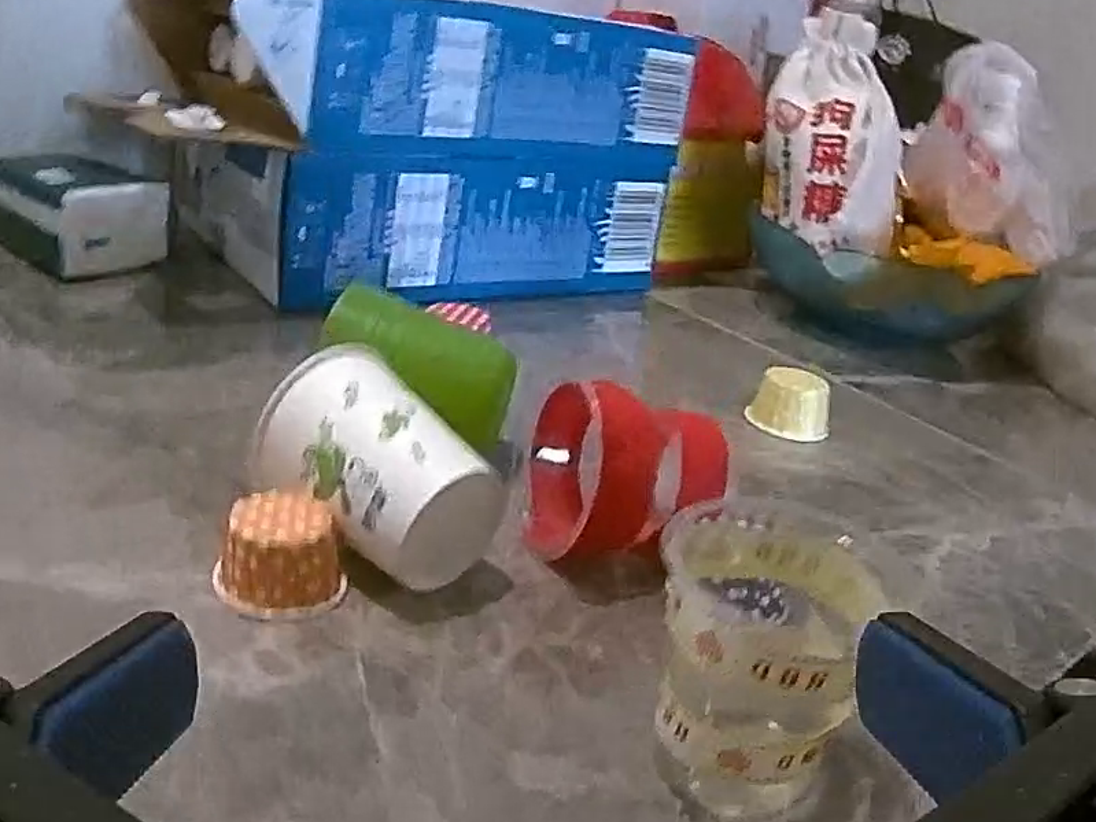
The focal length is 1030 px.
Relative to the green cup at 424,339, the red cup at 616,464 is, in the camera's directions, 8 cm to the right, 5 cm down and 7 cm back.
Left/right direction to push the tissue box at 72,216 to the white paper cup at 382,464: right.
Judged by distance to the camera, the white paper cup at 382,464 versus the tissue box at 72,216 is closer.
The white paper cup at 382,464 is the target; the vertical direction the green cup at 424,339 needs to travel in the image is down.
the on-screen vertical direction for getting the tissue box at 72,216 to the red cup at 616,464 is down
